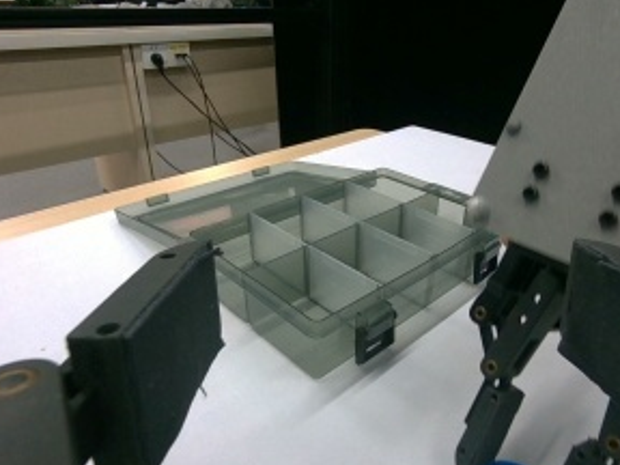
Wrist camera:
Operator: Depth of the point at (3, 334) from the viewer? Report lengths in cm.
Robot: around 29.2 cm
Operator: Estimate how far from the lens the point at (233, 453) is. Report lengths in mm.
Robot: around 212 mm
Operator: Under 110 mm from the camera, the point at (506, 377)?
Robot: no
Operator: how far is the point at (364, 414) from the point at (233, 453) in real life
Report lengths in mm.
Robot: around 64 mm
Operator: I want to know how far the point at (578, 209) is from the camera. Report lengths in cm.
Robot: around 11.3 cm
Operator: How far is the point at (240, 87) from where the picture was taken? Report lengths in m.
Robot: around 1.295 m
